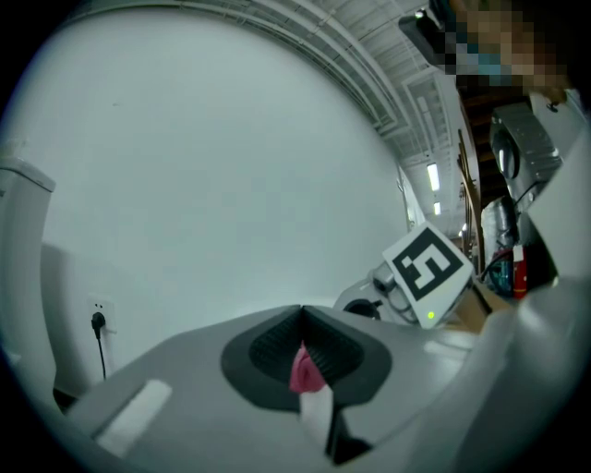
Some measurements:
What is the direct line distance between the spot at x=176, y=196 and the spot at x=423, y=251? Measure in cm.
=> 47.2 cm
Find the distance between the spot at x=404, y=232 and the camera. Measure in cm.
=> 153.2 cm
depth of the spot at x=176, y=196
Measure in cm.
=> 28.0 cm
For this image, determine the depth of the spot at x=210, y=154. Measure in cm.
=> 33.5 cm
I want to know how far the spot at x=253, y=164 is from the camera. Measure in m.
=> 0.416 m
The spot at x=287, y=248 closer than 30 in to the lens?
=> Yes
